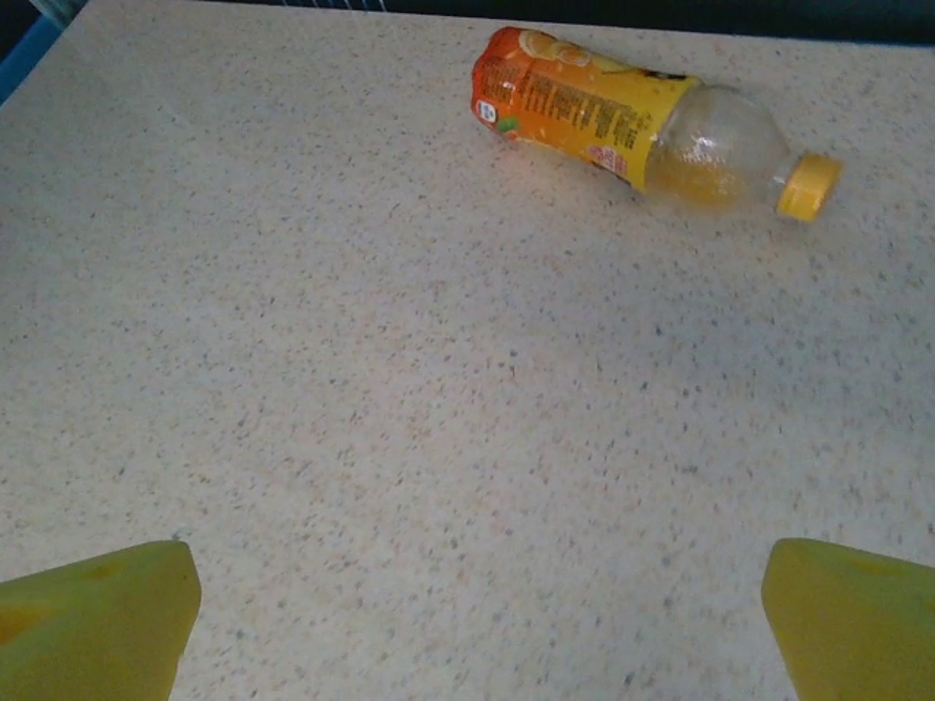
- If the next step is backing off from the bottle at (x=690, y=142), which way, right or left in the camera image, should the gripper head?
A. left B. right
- A. left
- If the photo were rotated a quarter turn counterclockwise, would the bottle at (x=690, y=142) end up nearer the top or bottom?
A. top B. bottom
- A. top
